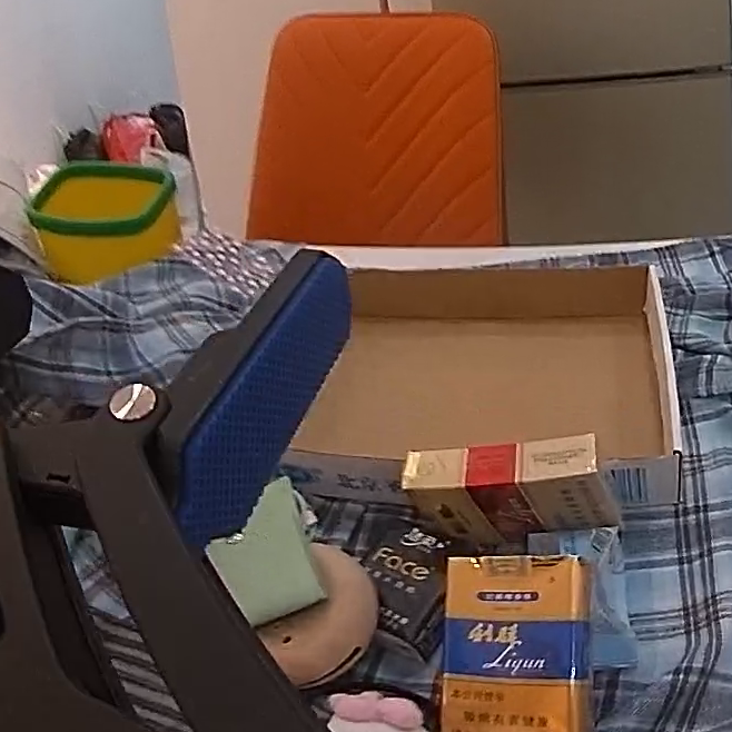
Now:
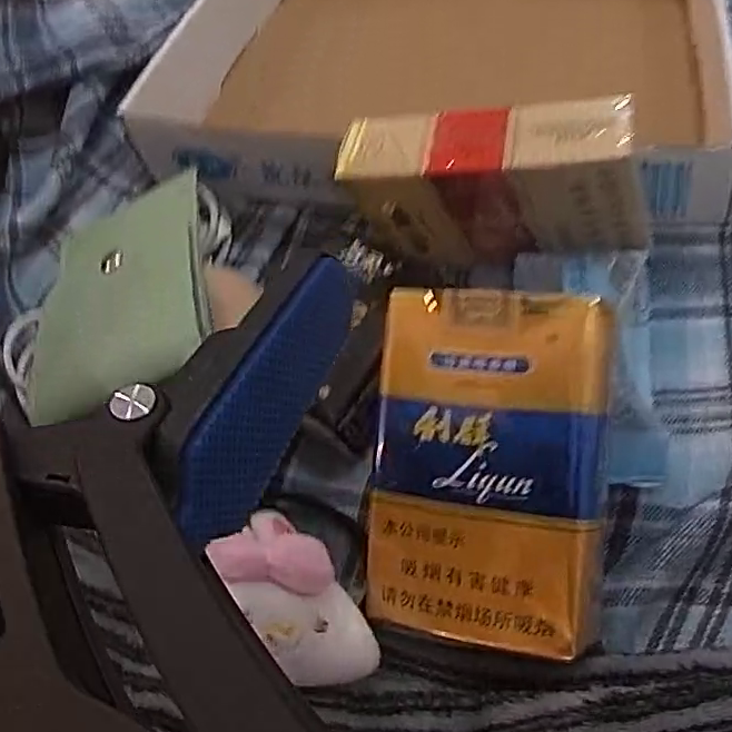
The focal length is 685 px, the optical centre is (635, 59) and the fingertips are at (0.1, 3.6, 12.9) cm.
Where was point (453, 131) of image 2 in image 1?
[480, 459]
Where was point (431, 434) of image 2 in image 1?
[480, 638]
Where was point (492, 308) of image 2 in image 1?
[513, 565]
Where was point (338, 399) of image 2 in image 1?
[413, 625]
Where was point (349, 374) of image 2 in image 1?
[419, 608]
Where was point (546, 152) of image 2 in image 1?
[543, 471]
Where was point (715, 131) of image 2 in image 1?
[667, 440]
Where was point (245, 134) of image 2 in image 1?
[324, 454]
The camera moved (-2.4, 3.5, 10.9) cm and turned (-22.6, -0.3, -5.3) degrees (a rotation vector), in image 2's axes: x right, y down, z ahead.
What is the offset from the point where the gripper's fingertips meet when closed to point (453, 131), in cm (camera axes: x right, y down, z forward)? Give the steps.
In image 1: (480, 459)
Lens distortion: too large to triangulate
Depth by eye: about 19.5 cm
Right of the camera = (x - centre x) * depth / focal length = (453 - 635) * 19.5 / 685 = -5.2 cm
Down from the camera = (y - centre y) * depth / focal length = (131 - 59) * 19.5 / 685 = 2.0 cm
From the fingertips = (right, down, depth) - fingertips = (-5.2, 2.0, 19.5) - (0.1, 3.6, 12.9) = (-5.3, -1.6, 6.6) cm
Between the fingers? no
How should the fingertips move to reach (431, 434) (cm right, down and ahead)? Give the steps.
In image 1: (480, 638)
Lens distortion: too large to triangulate
Depth by eye: about 13.5 cm
Right of the camera: about -4.7 cm
Down from the camera: about 8.6 cm
From the fingertips = (right, down, depth) - fingertips = (-4.7, 8.6, 13.5) - (0.1, 3.6, 12.9) = (-4.8, 5.0, 0.6) cm
Between the fingers? no
